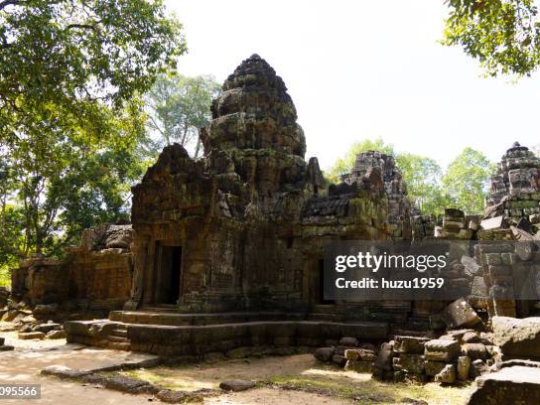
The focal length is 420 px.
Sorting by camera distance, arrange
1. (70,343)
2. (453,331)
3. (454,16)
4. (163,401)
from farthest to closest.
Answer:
(70,343) → (453,331) → (454,16) → (163,401)

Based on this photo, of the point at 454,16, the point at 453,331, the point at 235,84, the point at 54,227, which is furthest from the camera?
the point at 54,227

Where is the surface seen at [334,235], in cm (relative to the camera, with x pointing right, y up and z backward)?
(162, -84, -1059)

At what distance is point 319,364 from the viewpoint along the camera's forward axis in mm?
7916

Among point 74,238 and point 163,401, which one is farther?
point 74,238

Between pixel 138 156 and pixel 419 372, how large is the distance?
2518 cm

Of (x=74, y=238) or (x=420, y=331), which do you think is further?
(x=74, y=238)

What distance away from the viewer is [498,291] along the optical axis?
7263 mm

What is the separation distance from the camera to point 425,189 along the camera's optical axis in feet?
115

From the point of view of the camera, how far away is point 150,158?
94.2 feet

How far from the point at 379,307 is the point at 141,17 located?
9.68m

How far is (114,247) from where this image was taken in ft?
48.0

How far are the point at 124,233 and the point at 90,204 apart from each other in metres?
7.69

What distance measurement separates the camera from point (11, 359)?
7.62m

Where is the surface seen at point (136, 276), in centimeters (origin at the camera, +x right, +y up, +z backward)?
(-331, -183, -1036)

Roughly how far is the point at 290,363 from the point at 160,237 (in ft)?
14.5

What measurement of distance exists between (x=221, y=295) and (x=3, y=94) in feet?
23.5

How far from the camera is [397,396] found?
5.63 meters

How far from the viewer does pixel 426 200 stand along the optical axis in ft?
114

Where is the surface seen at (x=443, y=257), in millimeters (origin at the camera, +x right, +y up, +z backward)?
(3964, -1261, -9588)

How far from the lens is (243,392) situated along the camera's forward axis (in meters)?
5.75

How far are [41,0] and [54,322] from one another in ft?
32.7

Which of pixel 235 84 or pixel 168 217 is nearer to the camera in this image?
pixel 168 217
